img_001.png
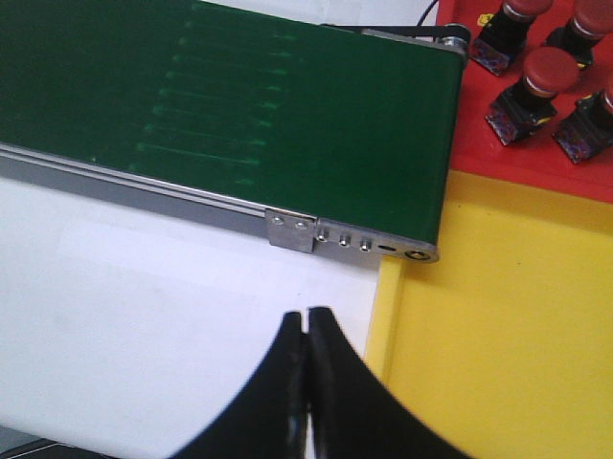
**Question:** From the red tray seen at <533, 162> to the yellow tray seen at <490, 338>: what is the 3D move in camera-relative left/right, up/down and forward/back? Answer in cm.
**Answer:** Left: 5.5 cm, down: 13.3 cm, back: 5.2 cm.

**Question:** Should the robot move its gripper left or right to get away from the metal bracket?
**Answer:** Right.

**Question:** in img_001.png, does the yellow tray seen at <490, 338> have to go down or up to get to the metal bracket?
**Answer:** Up.

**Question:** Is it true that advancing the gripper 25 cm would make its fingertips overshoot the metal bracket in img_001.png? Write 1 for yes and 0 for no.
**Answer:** 1

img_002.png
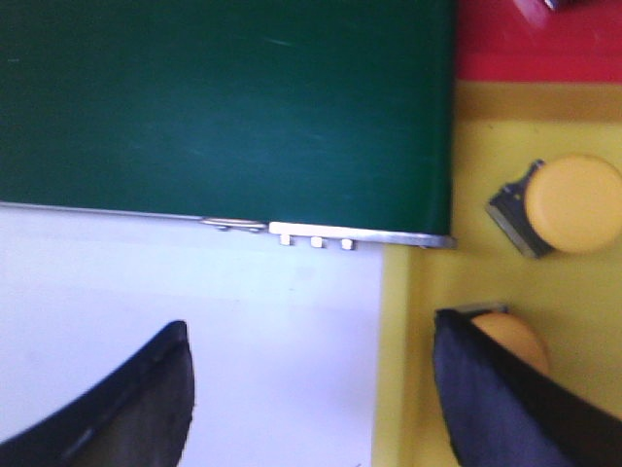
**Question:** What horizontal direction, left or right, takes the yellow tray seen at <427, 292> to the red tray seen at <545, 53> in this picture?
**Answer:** Right.

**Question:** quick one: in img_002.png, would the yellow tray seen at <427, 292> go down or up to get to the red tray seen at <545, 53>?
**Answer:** Up.

